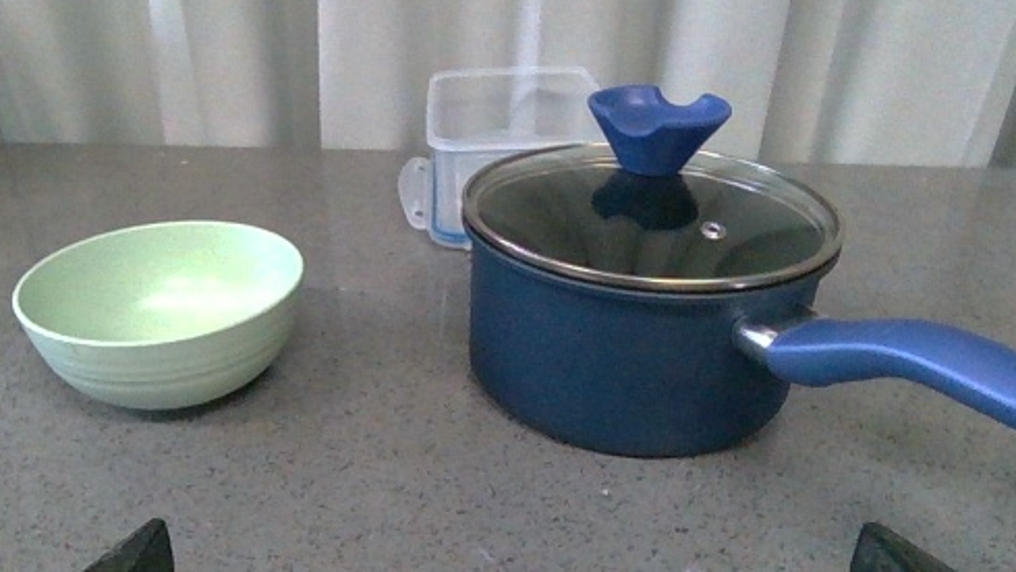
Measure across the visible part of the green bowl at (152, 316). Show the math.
Physical span ≈ 12.0 cm
Edges: (17, 316), (293, 316)
Span in the image = 293 − 17 = 276 px
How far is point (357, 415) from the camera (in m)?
0.38
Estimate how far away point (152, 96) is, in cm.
73.9
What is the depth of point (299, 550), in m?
0.31
